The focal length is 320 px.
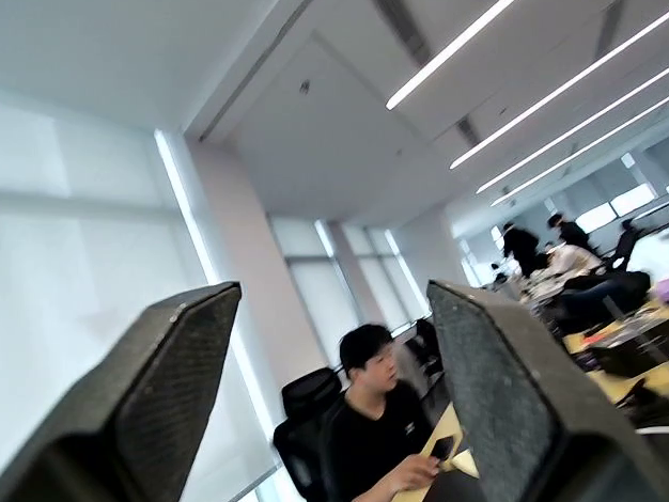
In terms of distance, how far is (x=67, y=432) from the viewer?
4.7 centimetres

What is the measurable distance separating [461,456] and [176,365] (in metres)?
1.006

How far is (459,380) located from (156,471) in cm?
6.9

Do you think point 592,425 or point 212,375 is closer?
point 592,425

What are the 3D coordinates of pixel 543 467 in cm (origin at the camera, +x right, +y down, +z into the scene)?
(3.4, 3.5, 5.1)

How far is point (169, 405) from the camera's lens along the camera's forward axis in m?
0.062

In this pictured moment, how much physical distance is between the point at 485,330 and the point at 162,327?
0.217 ft

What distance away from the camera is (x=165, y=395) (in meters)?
0.061

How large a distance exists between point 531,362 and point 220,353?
7.2 centimetres

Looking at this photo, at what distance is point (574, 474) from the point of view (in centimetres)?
4.9

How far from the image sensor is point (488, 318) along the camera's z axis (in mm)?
66

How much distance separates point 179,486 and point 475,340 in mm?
70

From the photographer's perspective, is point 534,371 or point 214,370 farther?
point 214,370

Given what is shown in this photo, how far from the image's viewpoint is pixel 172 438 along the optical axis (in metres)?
0.063

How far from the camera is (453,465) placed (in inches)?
32.44

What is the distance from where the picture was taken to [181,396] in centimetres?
6.6

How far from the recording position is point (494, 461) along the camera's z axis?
0.064m

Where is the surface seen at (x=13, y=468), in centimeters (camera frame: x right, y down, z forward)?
(-4.4, 3.0, 4.1)

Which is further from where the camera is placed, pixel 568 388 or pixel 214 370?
pixel 214 370

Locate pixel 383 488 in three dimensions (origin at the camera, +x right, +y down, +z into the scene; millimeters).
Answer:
(139, 682, 893)

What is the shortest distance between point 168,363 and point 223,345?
2.6 cm
